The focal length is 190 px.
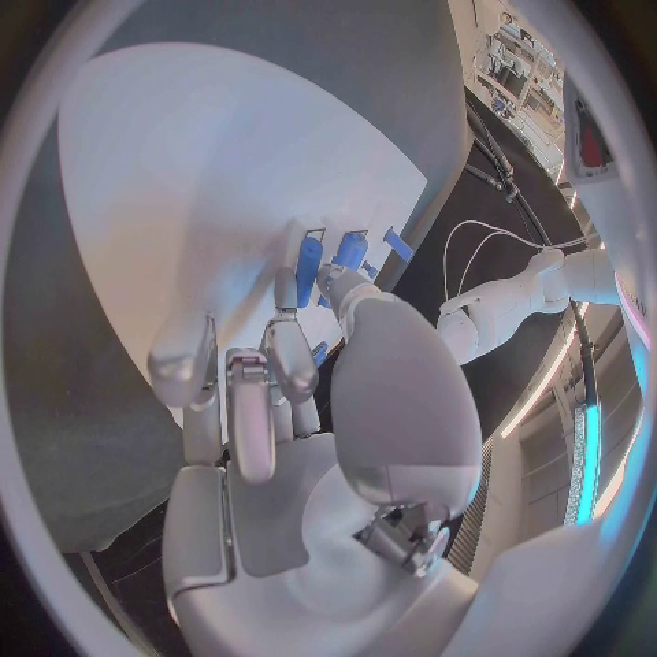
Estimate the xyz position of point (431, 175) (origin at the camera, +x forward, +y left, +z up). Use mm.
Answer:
(253, -197, 217)

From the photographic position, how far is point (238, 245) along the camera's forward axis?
0.093 metres

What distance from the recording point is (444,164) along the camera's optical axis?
0.268 m

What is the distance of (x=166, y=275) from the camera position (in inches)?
2.66

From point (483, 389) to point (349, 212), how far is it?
1179 millimetres

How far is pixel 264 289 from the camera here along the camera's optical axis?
13.5cm

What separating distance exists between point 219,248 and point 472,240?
772 millimetres

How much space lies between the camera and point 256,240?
0.329ft

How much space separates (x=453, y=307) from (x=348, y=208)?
0.992 feet

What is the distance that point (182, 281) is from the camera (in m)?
0.077

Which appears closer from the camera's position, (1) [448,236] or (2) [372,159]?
(2) [372,159]

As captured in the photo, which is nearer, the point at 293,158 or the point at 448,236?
the point at 293,158

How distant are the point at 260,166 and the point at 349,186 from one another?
0.082 meters

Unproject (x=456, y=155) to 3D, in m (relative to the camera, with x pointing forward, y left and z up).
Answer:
(0.291, -0.316, 0.323)

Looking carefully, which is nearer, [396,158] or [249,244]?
[249,244]

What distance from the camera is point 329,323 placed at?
318 mm

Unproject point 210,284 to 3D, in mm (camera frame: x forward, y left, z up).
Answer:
(92, 63, 20)

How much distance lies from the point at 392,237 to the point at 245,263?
7.88 inches

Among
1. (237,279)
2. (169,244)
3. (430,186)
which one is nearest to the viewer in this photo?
(169,244)

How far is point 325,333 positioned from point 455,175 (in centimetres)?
54.2

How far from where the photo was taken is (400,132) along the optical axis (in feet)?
0.412

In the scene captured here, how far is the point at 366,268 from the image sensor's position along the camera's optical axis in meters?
0.246

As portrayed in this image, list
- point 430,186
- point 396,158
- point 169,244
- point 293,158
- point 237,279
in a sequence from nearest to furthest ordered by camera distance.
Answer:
point 169,244 < point 293,158 < point 237,279 < point 396,158 < point 430,186
